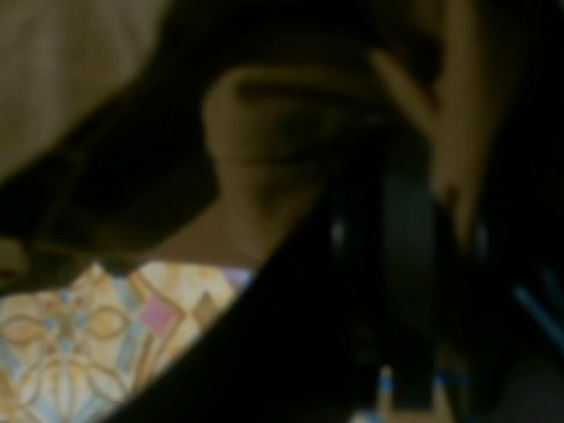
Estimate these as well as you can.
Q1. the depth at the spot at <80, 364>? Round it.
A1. 18 cm

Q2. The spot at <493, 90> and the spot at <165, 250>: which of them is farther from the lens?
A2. the spot at <165, 250>

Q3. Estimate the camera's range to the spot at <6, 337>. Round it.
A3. 19 cm

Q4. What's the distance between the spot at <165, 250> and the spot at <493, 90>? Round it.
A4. 8 cm

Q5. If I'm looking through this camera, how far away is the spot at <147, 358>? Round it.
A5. 16 cm

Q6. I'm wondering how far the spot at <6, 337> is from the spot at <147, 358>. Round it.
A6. 5 cm

